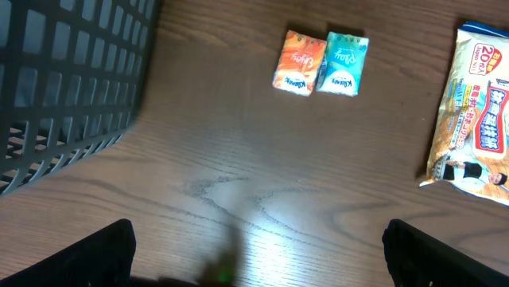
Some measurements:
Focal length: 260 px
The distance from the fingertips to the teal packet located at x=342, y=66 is 286 mm.
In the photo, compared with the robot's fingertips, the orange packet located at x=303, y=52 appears higher.
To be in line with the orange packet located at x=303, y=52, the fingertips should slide 59 mm to the right.
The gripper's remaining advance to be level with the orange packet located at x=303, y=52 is 278 mm.
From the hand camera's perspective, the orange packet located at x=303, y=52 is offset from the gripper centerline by 32 mm up.
